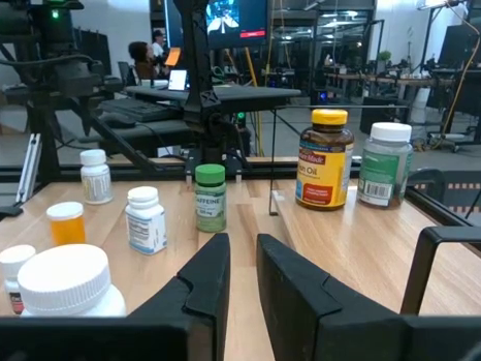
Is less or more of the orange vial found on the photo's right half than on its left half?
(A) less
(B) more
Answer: A
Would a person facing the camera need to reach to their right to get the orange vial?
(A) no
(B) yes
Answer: B
